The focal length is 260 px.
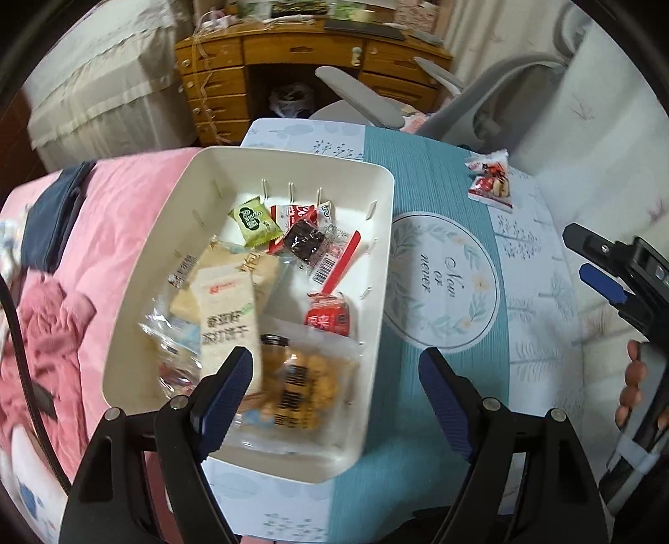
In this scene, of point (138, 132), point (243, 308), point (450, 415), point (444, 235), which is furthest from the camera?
point (138, 132)

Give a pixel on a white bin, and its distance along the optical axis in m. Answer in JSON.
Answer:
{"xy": [383, 268], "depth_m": 0.231}

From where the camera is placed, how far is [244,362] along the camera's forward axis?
0.354 ft

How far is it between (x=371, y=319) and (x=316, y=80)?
1.525m

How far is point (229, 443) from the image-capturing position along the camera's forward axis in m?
0.184

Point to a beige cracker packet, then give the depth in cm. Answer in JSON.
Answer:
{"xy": [228, 317], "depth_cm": 20.7}

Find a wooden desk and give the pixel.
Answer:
[301,55]

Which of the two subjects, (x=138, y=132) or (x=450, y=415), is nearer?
(x=450, y=415)

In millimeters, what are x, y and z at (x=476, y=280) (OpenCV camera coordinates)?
(202, -5, 327)

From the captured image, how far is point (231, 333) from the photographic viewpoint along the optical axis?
20.0 cm

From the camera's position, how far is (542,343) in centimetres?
30.2

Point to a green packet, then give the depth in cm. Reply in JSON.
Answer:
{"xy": [254, 221], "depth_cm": 30.5}

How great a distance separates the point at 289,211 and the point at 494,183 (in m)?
0.337

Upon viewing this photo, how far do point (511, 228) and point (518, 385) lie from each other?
10.50 inches

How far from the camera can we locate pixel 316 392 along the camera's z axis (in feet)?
0.656

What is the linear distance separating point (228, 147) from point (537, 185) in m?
0.651

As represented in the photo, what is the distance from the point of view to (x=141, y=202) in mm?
473

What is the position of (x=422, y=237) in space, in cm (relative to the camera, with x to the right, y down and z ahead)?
(12.4, -6.5, 34.2)

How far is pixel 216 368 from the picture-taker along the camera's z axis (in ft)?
0.616

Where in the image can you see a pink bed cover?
(96, 234)

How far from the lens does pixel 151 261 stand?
0.227 m

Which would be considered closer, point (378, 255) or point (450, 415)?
point (450, 415)
